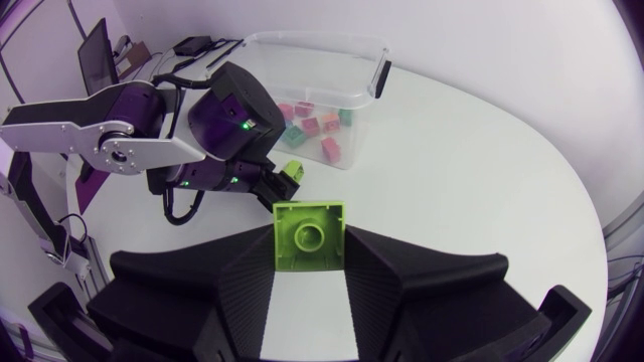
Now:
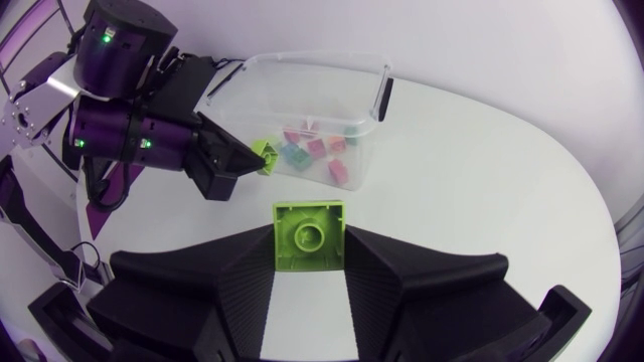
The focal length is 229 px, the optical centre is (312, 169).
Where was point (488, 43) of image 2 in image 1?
[487, 40]
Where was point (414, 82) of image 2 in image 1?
[410, 72]
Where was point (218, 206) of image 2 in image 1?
hidden
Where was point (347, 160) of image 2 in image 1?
[341, 139]
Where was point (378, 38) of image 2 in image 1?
[378, 26]
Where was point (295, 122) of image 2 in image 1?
[293, 93]
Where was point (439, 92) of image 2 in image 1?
[434, 82]
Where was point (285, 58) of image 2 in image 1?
[285, 37]
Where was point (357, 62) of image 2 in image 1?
[356, 45]
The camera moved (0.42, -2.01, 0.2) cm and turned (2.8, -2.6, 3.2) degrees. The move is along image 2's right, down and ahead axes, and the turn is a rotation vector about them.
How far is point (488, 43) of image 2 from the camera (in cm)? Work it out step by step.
Match in image 1: (487, 40)
Lens distortion: too large to triangulate
Depth by eye ≈ 34.9 cm
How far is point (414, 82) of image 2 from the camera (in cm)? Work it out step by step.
Match in image 1: (410, 72)
Lens distortion: too large to triangulate
Depth by eye ≈ 55.0 cm
